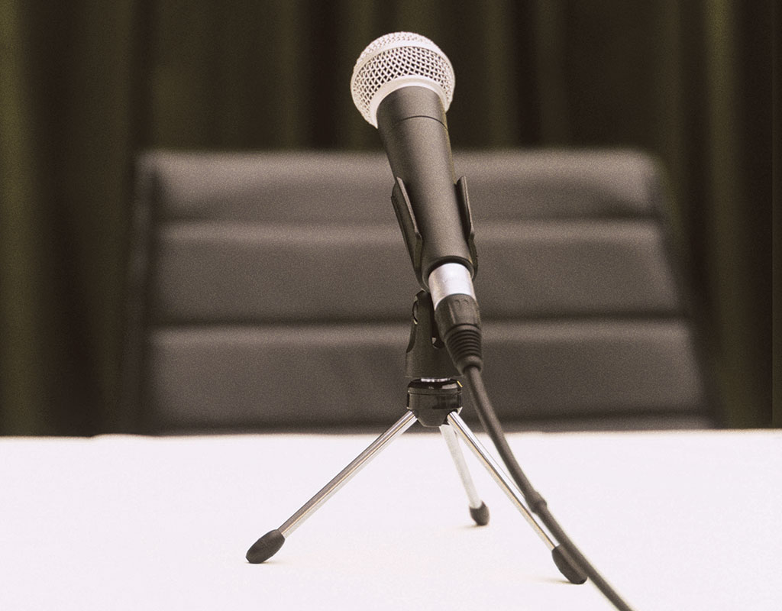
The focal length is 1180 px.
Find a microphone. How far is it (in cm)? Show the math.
Location: (425, 178)
Endpoints: (390, 34), (470, 365)
Apparent size = sqrt((470 - 390)^2 + (365 - 34)^2) = 341 px
Actual size ≈ 15.9 cm
Depth = focal length * actual size / apparent size = 1180 * 15.9 / 341 = 55.0 cm
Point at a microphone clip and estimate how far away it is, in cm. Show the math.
Location: (415, 233)
Endpoints: (393, 186), (475, 275)
Apparent size = sqrt((475 - 393)^2 + (275 - 186)^2) = 121 px
Actual size ≈ 5.5 cm
Depth = focal length * actual size / apparent size = 1180 * 5.5 / 121 = 53.6 cm
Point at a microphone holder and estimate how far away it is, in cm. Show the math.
Location: (429, 412)
Endpoints: (247, 555), (462, 421)
Apparent size = sqrt((462 - 247)^2 + (555 - 421)^2) = 253 px
Actual size ≈ 12.1 cm
Depth = focal length * actual size / apparent size = 1180 * 12.1 / 253 = 56.4 cm
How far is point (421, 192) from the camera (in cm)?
54.3
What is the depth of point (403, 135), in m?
0.563
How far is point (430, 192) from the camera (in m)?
0.541
